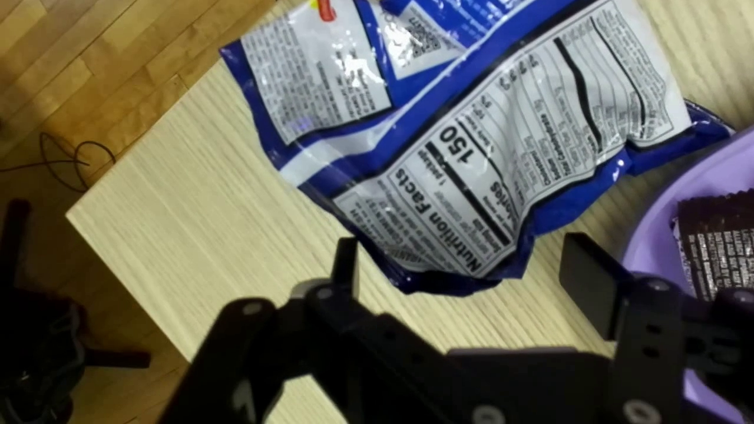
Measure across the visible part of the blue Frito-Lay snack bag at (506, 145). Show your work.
Real size ≈ 14.7 cm
Edge pixels: (284, 177), (712, 117)
Size in the image = sqrt((712 - 284)^2 + (177 - 117)^2) = 432 px
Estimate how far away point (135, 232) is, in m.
0.228
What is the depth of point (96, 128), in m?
1.043
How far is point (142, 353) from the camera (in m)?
1.151
